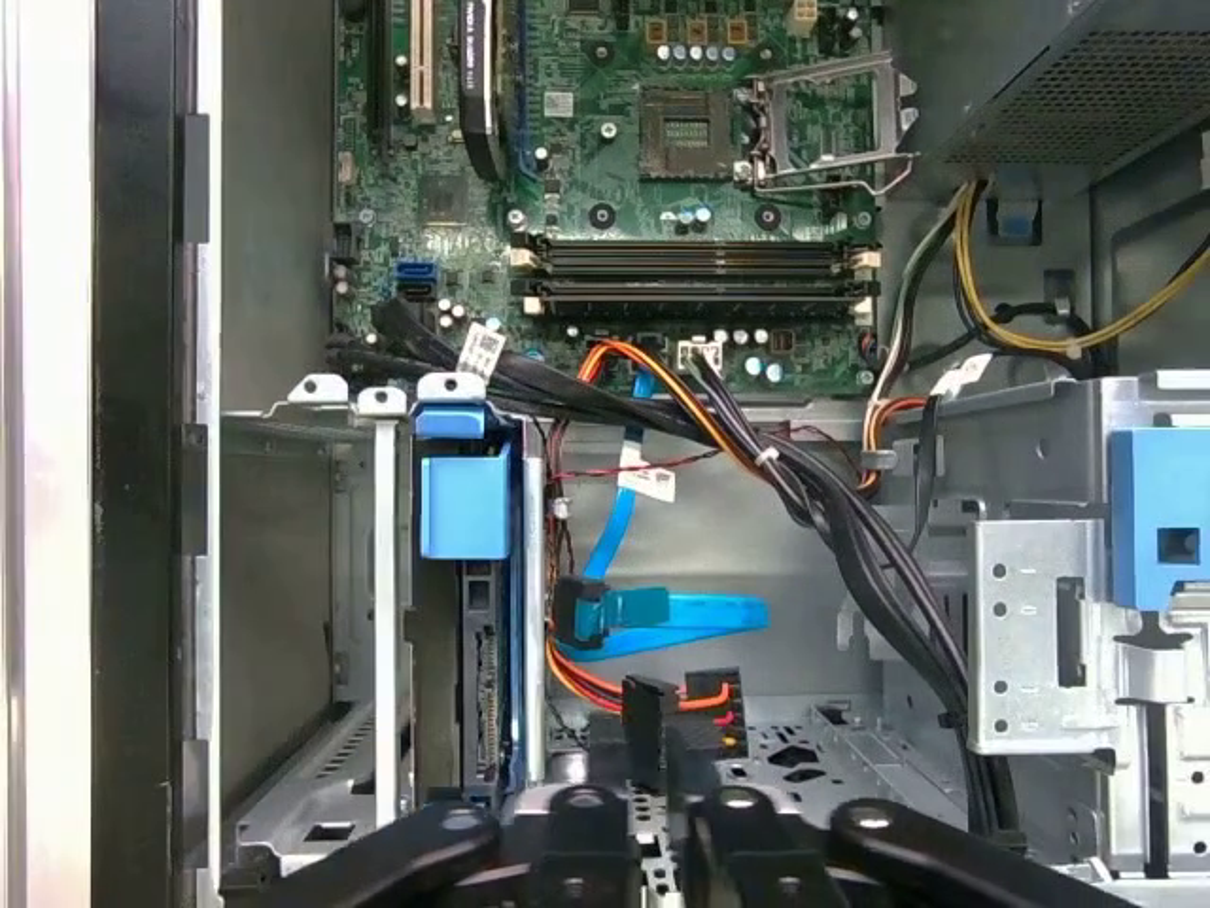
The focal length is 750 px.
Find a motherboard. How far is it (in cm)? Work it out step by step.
Pixel: (560, 169)
Endpoints: (335, 186), (875, 199)
Span in the image = sqrt((875 - 335)^2 + (199 - 186)^2) = 540 px
Physical span ≈ 24.3 cm
Depth = focal length * physical span / span in the image = 750 * 24.3 / 540 = 33.8 cm
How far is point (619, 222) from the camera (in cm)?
33.9
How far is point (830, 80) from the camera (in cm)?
33.4
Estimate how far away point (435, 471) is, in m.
0.193
